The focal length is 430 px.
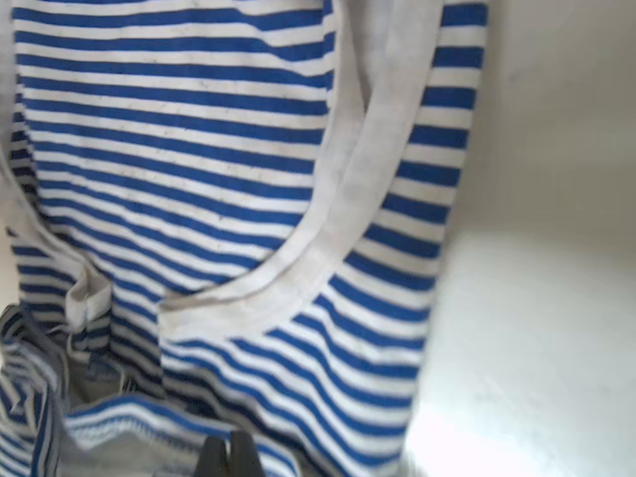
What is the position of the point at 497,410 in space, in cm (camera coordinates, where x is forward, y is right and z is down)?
(13.4, 4.7, 4.4)

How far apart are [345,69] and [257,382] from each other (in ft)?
0.349

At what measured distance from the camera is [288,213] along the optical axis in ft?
0.471

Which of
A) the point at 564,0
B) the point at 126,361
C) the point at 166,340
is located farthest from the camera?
the point at 126,361

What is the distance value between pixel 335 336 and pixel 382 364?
1.5 centimetres

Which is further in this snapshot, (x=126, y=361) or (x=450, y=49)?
(x=126, y=361)

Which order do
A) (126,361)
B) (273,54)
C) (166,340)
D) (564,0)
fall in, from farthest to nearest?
1. (126,361)
2. (166,340)
3. (273,54)
4. (564,0)

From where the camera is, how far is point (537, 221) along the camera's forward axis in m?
0.121

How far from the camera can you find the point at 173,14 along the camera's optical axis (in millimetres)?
147

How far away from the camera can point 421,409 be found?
14.2 cm

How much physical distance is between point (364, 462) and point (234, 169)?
100 mm

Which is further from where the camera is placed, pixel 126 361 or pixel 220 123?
pixel 126 361

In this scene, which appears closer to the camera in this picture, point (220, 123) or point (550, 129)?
point (550, 129)

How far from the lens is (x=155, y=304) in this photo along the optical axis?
0.173 m

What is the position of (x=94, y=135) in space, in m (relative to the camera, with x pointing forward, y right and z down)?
(0.172, -0.100, -0.044)

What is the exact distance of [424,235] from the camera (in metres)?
0.127

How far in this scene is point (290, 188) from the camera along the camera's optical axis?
0.142 meters

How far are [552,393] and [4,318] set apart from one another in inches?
8.88

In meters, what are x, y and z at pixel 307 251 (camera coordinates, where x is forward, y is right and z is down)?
(0.140, -0.005, 0.004)

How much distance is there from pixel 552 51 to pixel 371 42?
42 mm

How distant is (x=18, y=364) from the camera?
184mm

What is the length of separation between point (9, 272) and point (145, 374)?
124 mm

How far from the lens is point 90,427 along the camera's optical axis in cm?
16.5
